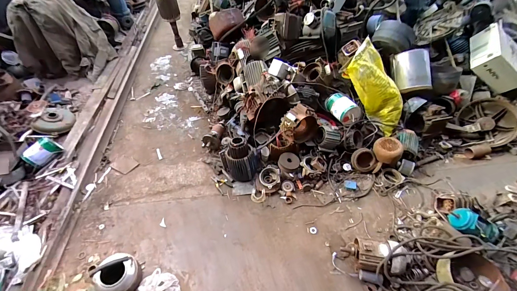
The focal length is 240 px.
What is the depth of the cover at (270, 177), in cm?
175.5
